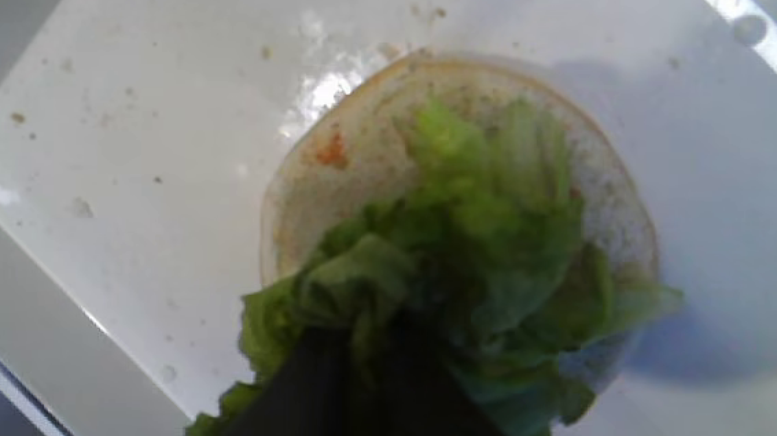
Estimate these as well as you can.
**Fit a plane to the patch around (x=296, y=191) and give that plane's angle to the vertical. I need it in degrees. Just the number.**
72

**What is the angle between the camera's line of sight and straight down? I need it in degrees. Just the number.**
22

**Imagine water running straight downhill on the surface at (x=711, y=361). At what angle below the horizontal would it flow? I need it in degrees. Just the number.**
0

